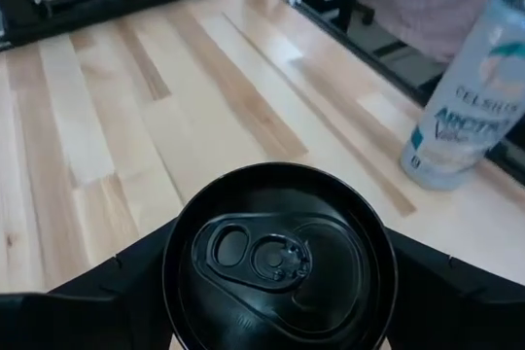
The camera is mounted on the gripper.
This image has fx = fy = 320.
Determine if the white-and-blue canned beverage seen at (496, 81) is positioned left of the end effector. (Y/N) N
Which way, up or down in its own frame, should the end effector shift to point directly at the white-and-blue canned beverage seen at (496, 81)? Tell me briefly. Move up.
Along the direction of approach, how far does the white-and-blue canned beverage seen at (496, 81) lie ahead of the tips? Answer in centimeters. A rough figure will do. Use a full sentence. The approach-axis offset between the TCP and the white-and-blue canned beverage seen at (496, 81) is 11 centimeters.
